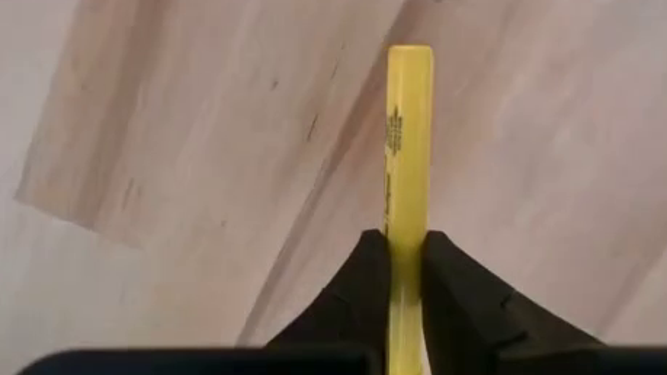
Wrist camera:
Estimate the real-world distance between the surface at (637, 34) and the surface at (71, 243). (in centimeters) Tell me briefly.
Around 21.1 cm, point to point.
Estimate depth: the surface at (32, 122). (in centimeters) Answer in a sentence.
The surface at (32, 122) sits about 15.9 cm away.
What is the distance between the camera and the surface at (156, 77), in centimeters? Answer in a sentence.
It's about 15.6 cm away.
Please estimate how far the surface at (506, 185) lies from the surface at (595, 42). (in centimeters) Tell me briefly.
roughly 5.8 cm
